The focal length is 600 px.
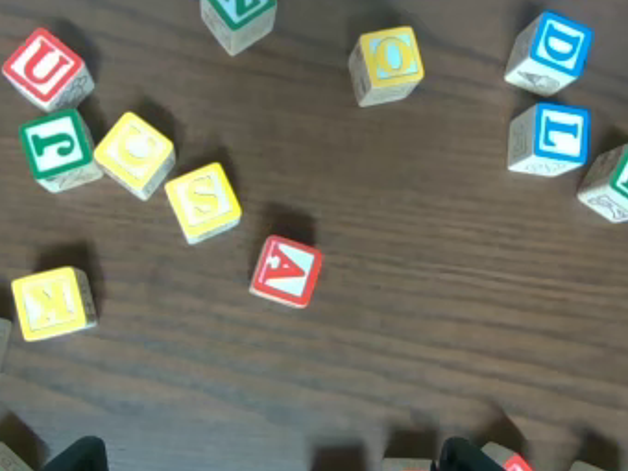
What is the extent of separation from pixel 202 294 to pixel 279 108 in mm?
113

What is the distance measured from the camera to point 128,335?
1.013 feet

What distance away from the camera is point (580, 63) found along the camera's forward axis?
1.113ft

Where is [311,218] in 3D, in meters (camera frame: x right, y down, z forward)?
(-0.002, -0.009, 0.334)

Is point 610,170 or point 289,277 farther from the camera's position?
point 610,170

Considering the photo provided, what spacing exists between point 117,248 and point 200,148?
0.07 meters

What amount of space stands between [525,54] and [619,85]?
3.01 inches

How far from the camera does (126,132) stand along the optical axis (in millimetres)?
293

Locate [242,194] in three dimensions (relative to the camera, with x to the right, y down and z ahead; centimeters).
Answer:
(-4.0, -2.2, 32.9)

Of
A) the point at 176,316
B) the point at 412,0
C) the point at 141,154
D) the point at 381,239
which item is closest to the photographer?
the point at 141,154

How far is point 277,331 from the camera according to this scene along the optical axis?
12.69 inches

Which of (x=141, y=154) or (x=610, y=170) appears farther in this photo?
(x=610, y=170)

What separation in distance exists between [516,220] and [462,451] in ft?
0.94

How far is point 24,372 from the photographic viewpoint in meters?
0.30

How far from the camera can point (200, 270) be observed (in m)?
0.32

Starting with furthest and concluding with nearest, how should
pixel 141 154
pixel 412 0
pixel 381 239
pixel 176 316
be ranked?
pixel 412 0
pixel 381 239
pixel 176 316
pixel 141 154

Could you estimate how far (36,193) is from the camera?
311 millimetres

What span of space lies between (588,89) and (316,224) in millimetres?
184

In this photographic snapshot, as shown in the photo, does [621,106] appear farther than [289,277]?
Yes

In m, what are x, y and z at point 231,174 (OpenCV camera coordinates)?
(-0.046, -0.033, 0.330)

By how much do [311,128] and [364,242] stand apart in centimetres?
7.1

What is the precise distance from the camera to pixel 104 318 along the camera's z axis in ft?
1.01

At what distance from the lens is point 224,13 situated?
310 mm
